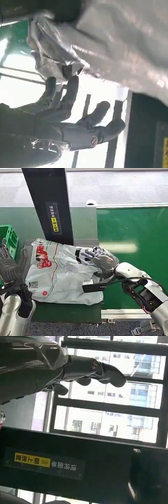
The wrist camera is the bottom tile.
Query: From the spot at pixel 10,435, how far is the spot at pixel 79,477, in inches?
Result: approx. 7.6 inches
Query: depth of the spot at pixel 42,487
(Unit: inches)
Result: approx. 13.5 inches
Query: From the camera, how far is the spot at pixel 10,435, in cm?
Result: approx. 36.3 centimeters
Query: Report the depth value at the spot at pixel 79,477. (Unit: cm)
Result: approx. 33.1 centimeters
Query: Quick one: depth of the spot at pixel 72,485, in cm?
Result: approx. 33.3 centimeters
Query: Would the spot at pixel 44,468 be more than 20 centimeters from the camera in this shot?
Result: yes
